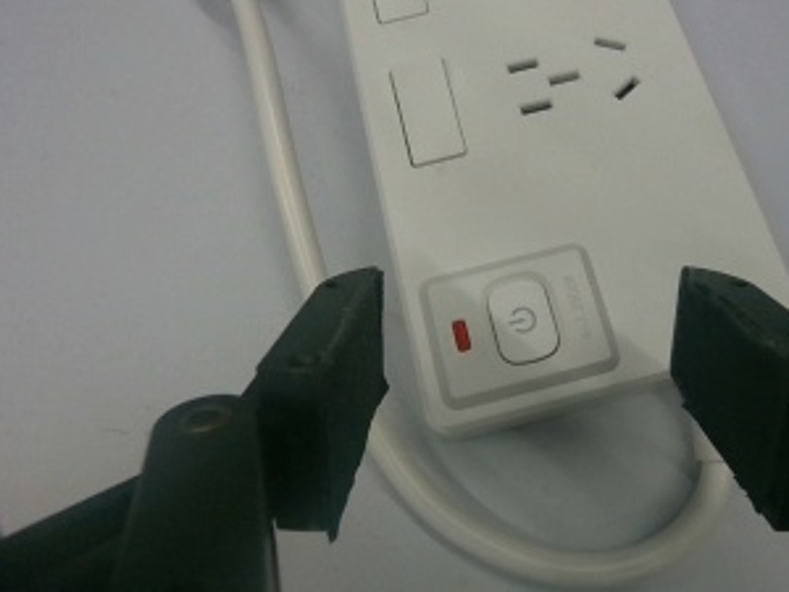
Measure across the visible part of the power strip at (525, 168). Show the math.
Physical size ~ 8.3 cm
Edge pixels: (381, 203), (721, 121)
Size in the image = sqrt((721 - 381)**2 + (203 - 121)**2) = 350 px
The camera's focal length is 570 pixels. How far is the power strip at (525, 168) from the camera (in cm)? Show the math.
Depth = focal length * physical size / size in the image = 570 * 8.3 / 350 = 13.5 cm
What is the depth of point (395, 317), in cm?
15.2
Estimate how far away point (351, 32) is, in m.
0.15
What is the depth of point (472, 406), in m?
0.12
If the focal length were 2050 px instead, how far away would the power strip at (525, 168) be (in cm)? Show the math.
Depth = focal length * physical size / size in the image = 2050 * 8.3 / 350 = 48.6 cm
